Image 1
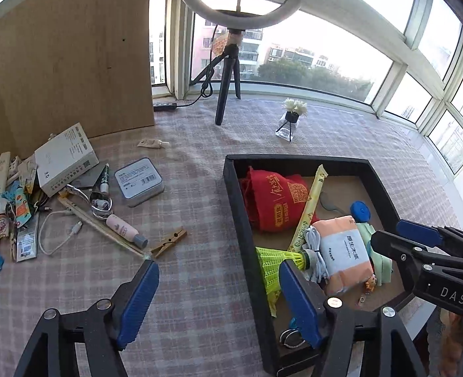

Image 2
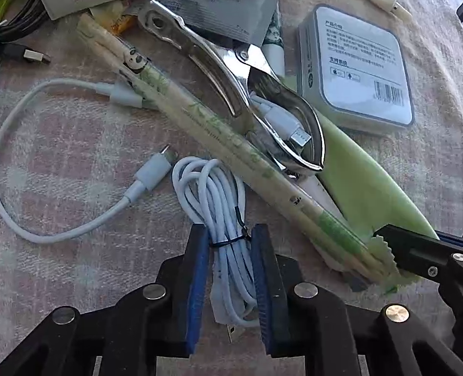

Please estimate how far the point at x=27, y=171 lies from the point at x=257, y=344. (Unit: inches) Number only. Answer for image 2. 5.6
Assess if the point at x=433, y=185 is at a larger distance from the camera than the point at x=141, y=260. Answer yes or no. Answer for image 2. Yes
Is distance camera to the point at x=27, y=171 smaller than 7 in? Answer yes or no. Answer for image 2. Yes
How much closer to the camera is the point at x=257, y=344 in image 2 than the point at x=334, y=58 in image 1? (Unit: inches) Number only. 16.1
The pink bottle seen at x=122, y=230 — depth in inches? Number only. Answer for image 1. 9.8
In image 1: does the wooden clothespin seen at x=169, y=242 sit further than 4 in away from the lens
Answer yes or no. Yes
